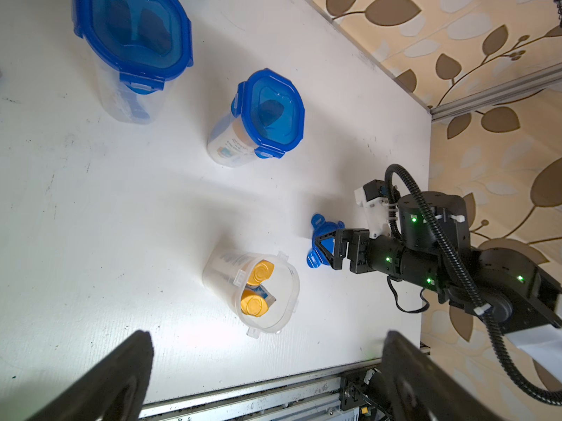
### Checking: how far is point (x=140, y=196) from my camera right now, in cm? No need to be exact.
30 centimetres.

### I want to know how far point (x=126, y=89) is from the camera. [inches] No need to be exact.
8 inches.

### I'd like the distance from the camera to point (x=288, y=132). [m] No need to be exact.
0.27 metres.

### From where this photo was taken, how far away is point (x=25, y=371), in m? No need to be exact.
0.23 metres.

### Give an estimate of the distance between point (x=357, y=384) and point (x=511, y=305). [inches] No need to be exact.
15 inches.

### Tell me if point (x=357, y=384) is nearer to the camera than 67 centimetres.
Yes.

